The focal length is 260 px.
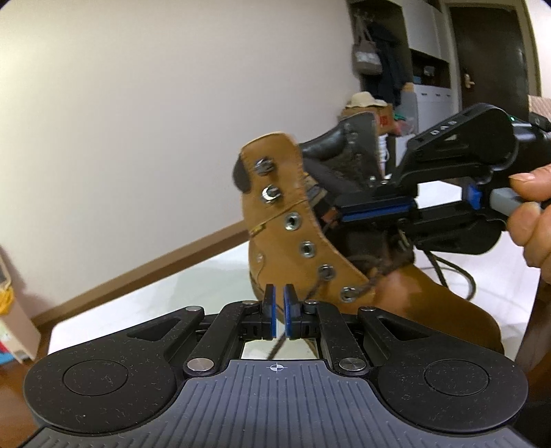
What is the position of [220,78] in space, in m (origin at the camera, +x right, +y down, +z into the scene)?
(-0.340, -0.934, 1.399)

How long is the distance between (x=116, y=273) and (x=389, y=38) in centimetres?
306.5

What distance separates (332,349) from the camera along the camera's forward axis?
6.8 cm

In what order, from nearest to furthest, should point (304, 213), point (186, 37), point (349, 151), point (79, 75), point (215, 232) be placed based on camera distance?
1. point (304, 213)
2. point (349, 151)
3. point (79, 75)
4. point (186, 37)
5. point (215, 232)

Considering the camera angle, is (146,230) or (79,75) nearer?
(79,75)

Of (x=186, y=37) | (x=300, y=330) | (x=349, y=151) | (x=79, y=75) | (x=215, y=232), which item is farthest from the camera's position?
(x=215, y=232)

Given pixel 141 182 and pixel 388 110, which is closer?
pixel 141 182

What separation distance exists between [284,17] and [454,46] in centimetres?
270.6

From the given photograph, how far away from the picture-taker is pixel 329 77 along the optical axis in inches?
72.73

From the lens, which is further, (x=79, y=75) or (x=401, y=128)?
(x=401, y=128)

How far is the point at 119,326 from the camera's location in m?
0.25

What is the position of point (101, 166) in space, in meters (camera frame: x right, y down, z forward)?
(-0.972, -0.340, 1.175)

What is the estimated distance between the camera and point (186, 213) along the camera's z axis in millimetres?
1583

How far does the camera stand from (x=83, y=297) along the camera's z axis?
1.30 metres

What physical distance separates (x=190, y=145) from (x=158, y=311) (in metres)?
1.37

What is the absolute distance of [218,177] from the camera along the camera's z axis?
5.365ft

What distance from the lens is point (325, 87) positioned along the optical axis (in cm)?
186.0

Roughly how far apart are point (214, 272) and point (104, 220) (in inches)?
52.20

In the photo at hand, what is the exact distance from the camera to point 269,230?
0.571 ft

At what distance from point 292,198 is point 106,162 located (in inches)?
56.93

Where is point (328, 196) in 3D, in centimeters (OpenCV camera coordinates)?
(4.2, -2.4, 20.0)

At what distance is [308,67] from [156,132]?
123.6cm

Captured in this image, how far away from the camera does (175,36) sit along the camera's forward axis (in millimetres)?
1131
